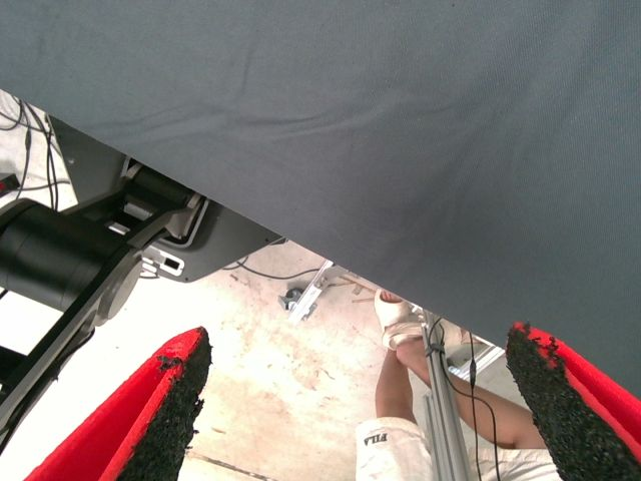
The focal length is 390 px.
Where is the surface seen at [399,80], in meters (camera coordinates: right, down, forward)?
(0.045, -0.097, 0.239)

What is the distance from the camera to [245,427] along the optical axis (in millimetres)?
1900

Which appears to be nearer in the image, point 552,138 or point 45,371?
point 552,138

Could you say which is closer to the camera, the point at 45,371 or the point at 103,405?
the point at 103,405

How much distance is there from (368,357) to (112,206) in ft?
4.018

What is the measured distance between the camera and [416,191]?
27.3cm

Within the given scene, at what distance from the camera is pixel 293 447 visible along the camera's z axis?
1971mm

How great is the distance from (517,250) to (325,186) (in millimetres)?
154

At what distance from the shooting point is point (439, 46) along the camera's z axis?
22.8 centimetres

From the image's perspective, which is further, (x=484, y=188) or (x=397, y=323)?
(x=397, y=323)

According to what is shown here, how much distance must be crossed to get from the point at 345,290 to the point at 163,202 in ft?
2.699

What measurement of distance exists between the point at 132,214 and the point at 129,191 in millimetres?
50

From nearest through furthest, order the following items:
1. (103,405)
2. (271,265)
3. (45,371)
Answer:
(103,405), (45,371), (271,265)

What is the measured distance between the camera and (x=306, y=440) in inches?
76.31

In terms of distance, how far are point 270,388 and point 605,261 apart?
168.7cm

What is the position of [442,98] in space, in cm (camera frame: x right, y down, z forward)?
(7.3, -8.7, 24.2)

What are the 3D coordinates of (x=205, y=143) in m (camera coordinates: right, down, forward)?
(-0.083, -0.063, 0.264)

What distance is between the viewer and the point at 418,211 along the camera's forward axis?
11.04 inches

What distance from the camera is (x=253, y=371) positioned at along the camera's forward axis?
1.712m

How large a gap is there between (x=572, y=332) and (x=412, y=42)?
270 millimetres

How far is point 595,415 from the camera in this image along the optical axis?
0.224ft

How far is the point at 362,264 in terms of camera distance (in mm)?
303

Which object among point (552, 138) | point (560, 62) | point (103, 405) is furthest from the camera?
point (552, 138)
